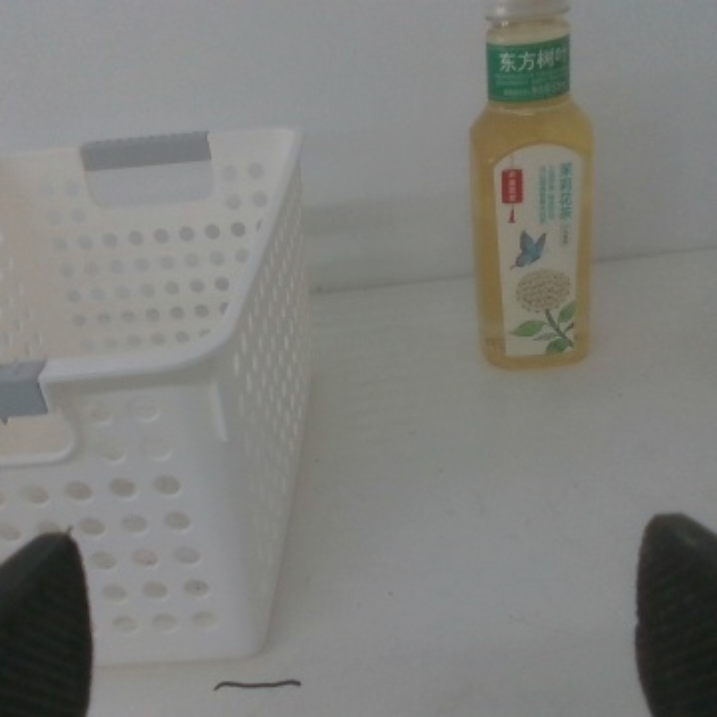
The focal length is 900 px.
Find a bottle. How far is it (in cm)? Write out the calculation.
Location: (530, 130)
Edges: (471, 184), (590, 184)
Size in pixels = 590 − 471 = 119 px
Real size ≈ 5.8 cm
Depth = focal length × real size ÷ size in pixels = 900 × 5.8 ÷ 119 = 43.9 cm
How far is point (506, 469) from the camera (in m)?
0.431
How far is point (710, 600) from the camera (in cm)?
9.8
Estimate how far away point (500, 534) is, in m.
0.389
